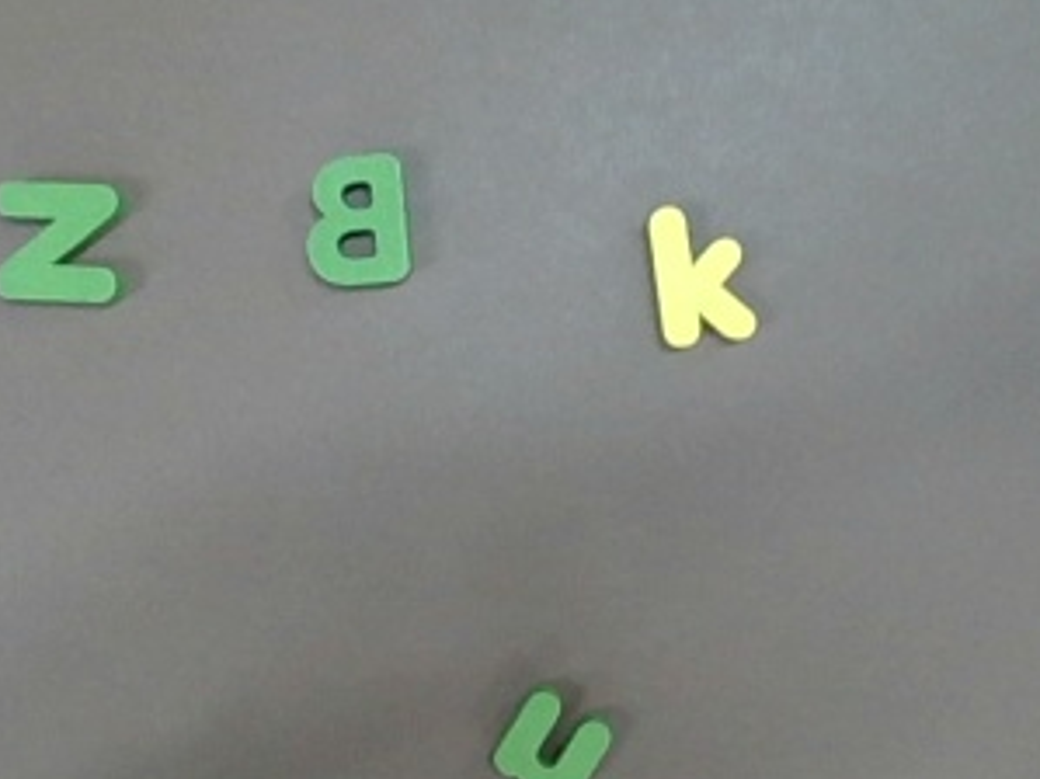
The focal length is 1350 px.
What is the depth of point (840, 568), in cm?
33.3
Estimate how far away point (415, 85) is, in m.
0.33
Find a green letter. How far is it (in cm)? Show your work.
Pixel: (373, 175)
Endpoints: (358, 158), (358, 286)
Size in the image = 286 - 158 = 128 px
Real size ≈ 3.1 cm
Distance = focal length × real size / size in the image = 1350 × 3.1 / 128 = 32.7 cm
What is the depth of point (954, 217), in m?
0.32
